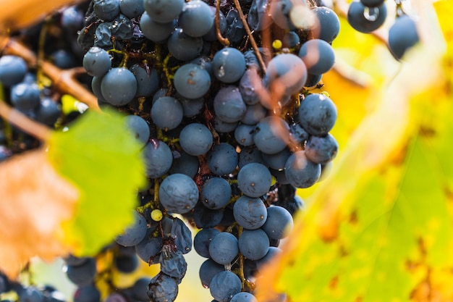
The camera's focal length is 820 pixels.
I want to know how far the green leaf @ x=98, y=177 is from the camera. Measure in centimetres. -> 30.3
